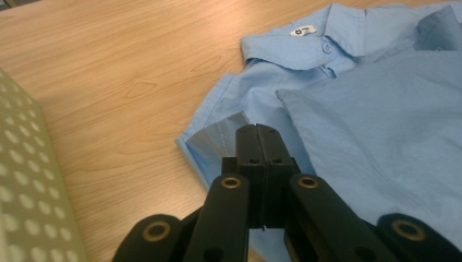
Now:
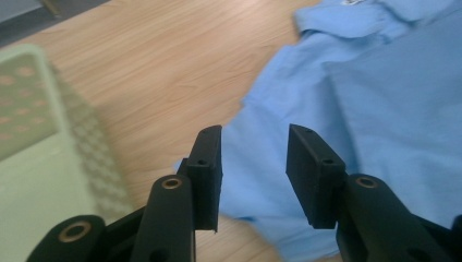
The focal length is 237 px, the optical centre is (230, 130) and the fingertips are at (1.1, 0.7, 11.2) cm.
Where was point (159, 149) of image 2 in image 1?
[109, 147]
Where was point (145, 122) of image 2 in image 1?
[96, 118]
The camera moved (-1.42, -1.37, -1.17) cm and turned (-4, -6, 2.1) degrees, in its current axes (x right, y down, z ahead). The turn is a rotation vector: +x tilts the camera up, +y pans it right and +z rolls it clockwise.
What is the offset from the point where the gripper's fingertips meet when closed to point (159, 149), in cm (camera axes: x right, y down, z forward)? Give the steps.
Same point in image 1: (109, 147)
Lens distortion: small
With the camera's turn undone = (109, 147) rotated by (4, 6, -2.1) degrees = (139, 134)
Disparity in x = 139 - 159 = -20 px
Pixels from centre = 139 - 230 = -91 px
Depth = (focal length · move right - pixels from centre · move ahead) / disparity = (237 · (-1.42) - (-91) · (-1.17)) / (-20) = (-336.54 - 106.47) / (-20) = -443.01 / (-20) = 22.2 cm
Right of the camera = (x - centre x) · depth / focal length = (159 - 230) · 22.2 / 237 = -6.7 cm
Down from the camera = (y - centre y) · depth / focal length = (149 - 130) · 22.2 / 237 = 1.8 cm
Offset = (right, down, depth) - fingertips = (-6.7, 1.8, 22.2) - (1.1, 0.7, 11.2) = (-7.8, 1.1, 11.0) cm
If I closed now, would that point be between the fingertips? no
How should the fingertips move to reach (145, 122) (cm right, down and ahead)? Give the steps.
Same point in image 1: (96, 118)
Lens distortion: small
With the camera's turn undone = (96, 118) rotated by (4, 6, -2.1) degrees = (126, 107)
Disparity in x = 126 - 145 = -19 px
Pixels from centre = 126 - 230 = -104 px
Depth = (focal length · move right - pixels from centre · move ahead) / disparity = (237 · (-1.42) - (-104) · (-1.17)) / (-19) = (-336.54 - 121.68) / (-19) = -458.22 / (-19) = 24.1 cm
Right of the camera = (x - centre x) · depth / focal length = (145 - 230) · 24.1 / 237 = -8.6 cm
Down from the camera = (y - centre y) · depth / focal length = (122 - 130) · 24.1 / 237 = -0.8 cm
Offset = (right, down, depth) - fingertips = (-8.6, -0.8, 24.1) - (1.1, 0.7, 11.2) = (-9.7, -1.5, 12.9) cm
If I closed now, would that point be between the fingertips? no
